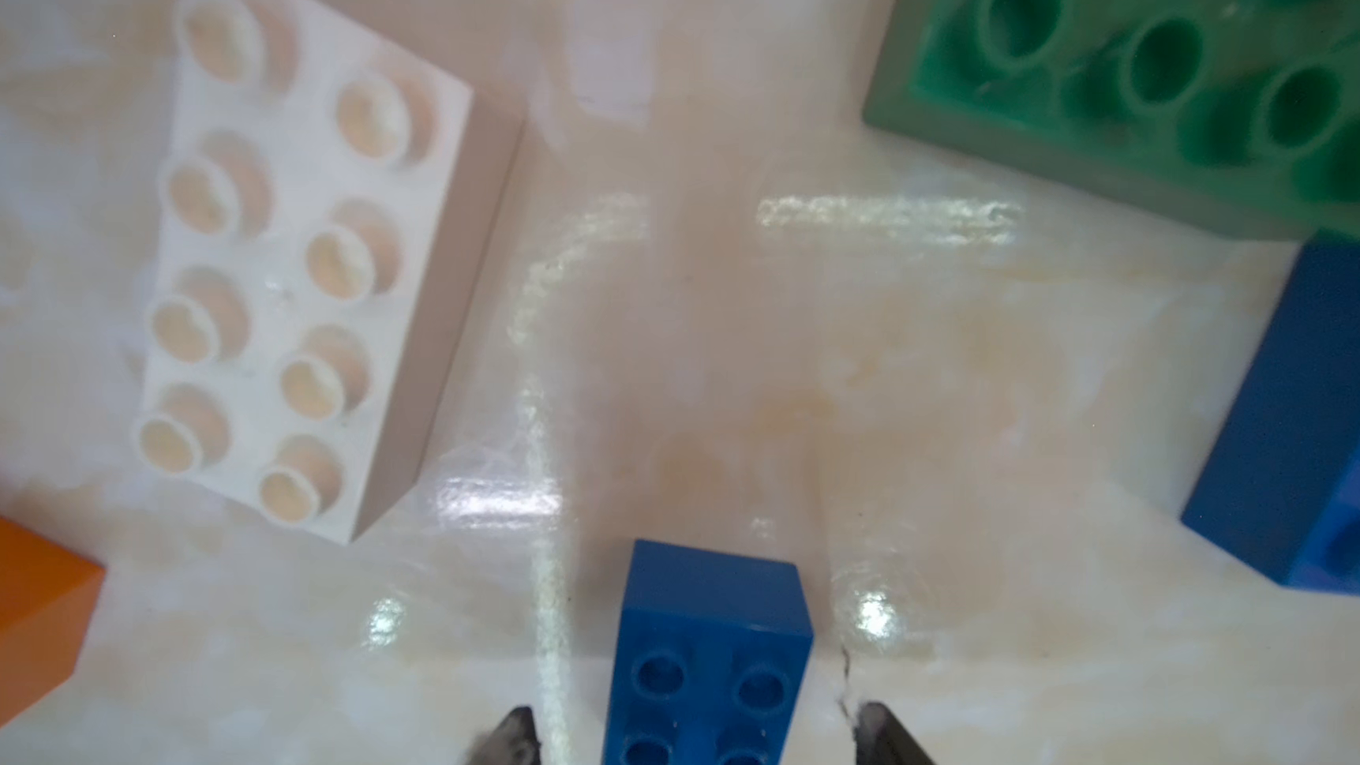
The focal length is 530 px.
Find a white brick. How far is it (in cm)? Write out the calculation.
Position in the image: (300, 257)
Opposite edges: (160, 225), (423, 292)
Apparent size = sqrt((423 - 160)^2 + (292 - 225)^2) = 271 px
Actual size ≈ 3.3 cm
Depth = focal length * actual size / apparent size = 530 * 3.3 / 271 = 6.5 cm
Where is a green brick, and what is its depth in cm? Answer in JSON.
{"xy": [1210, 94], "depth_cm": 6.2}
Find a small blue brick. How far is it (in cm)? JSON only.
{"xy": [705, 699], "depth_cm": 8.3}
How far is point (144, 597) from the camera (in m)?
0.109
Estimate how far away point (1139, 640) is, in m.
0.109
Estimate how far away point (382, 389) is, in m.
0.074
